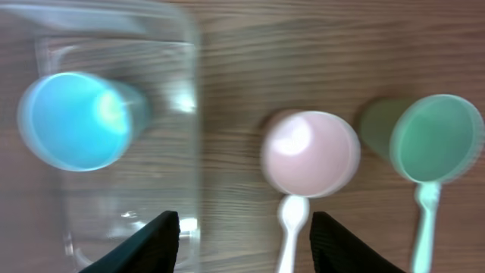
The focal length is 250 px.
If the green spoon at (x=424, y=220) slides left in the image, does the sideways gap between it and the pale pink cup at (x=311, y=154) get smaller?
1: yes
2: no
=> 1
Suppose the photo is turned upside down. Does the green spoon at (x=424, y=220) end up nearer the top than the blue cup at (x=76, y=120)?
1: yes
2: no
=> 1
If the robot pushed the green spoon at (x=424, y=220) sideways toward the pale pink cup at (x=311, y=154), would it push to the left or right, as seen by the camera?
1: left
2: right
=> 1
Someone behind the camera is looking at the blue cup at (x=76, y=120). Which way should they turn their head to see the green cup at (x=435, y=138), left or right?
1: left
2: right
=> 2
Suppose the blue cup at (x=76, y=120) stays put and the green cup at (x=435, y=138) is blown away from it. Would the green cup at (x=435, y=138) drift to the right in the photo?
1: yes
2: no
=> 1
